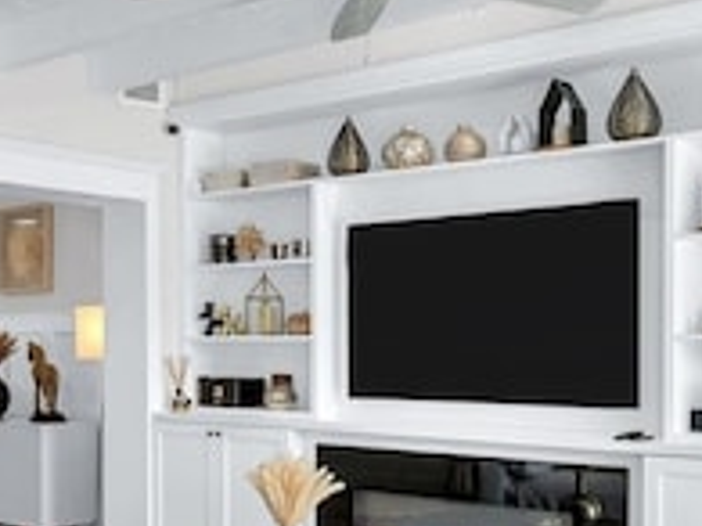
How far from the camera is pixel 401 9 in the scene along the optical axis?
4478 mm

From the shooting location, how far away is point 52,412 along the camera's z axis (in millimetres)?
6913

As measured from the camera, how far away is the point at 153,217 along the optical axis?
592 cm

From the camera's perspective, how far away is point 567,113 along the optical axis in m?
4.80

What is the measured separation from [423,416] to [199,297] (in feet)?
4.87

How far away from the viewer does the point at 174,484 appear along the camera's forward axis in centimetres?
578

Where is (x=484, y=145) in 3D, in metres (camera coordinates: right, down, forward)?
(0.57, -0.50, 5.02)

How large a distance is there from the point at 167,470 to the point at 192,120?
71.1 inches

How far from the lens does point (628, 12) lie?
14.8 ft

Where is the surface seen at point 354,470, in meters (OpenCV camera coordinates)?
(0.01, 0.97, 5.34)

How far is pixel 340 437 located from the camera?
5.30 m

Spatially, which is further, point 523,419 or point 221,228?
point 221,228

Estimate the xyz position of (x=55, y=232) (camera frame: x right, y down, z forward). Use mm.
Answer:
(-1924, -194, 7343)

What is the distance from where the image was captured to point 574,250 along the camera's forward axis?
15.8ft

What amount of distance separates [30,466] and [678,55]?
418 centimetres

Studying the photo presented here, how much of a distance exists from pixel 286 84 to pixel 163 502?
2208 mm

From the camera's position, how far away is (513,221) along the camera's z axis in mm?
5005

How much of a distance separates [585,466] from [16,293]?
4389 millimetres

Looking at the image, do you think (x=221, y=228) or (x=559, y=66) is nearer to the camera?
(x=559, y=66)

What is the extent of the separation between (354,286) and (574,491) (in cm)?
143
